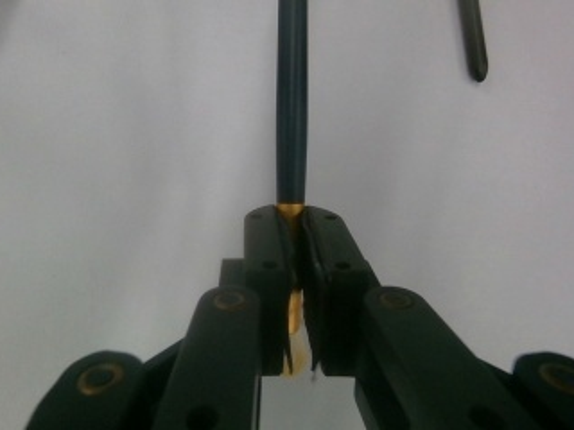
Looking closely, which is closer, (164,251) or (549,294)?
(164,251)

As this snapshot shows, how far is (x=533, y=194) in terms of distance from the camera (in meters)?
0.19

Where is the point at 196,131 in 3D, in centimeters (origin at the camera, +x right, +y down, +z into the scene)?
(-3.6, -3.3, 15.3)

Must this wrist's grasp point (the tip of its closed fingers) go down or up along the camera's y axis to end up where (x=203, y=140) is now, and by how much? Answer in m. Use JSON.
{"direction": "up", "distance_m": 0.037}

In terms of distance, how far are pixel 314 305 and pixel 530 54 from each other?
179 millimetres

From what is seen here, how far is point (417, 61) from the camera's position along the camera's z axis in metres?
0.18

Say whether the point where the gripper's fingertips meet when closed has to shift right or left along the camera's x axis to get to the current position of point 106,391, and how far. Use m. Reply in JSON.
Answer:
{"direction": "left", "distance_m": 0.024}

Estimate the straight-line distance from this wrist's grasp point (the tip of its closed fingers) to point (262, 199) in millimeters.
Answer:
48

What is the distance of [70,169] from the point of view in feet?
0.46

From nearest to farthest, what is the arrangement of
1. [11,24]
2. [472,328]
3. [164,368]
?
[164,368], [11,24], [472,328]

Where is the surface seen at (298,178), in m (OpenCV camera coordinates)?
(0.002, -0.008, 0.088)

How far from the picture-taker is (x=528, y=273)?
0.612 ft

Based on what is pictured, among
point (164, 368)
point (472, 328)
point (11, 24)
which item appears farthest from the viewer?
point (472, 328)

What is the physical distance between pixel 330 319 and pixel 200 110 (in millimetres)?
109

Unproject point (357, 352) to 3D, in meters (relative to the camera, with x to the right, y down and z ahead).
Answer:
(0.013, 0.026, 0.076)

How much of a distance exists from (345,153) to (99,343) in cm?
12.4

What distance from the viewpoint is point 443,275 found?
0.580 feet

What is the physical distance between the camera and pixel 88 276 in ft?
0.47

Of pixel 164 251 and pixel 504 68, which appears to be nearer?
pixel 164 251

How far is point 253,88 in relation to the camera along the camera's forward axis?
0.522 ft

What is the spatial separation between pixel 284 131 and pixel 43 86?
112 millimetres

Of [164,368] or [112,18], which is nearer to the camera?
[164,368]

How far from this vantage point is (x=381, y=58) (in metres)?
0.17

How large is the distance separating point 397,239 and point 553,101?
0.10 m

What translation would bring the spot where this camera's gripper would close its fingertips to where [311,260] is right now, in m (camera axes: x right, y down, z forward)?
(0.005, 0.002, -0.032)

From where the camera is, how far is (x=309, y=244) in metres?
0.09

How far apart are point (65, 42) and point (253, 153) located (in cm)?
8.4
